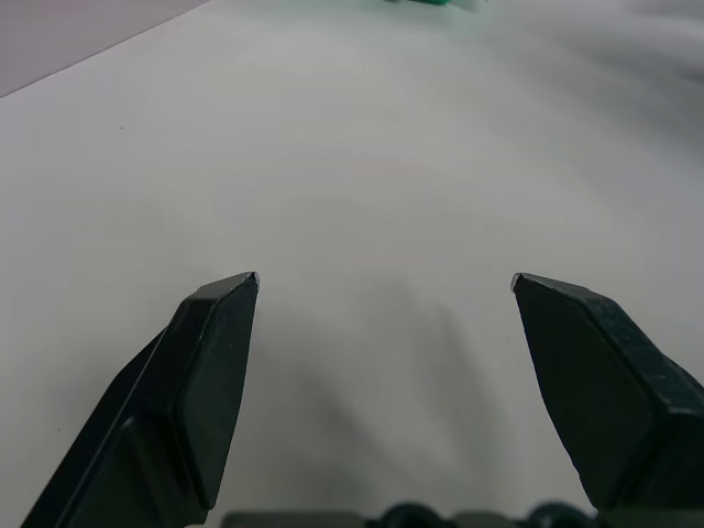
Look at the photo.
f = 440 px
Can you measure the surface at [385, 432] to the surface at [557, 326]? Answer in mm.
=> Approximately 56 mm
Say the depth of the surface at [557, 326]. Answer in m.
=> Approximately 0.083 m
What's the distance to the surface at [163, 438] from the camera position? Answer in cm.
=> Approximately 6.0 cm
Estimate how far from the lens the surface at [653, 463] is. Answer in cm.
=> Approximately 6.2 cm
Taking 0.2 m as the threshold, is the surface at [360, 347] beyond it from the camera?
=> No
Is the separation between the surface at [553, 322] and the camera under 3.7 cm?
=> No
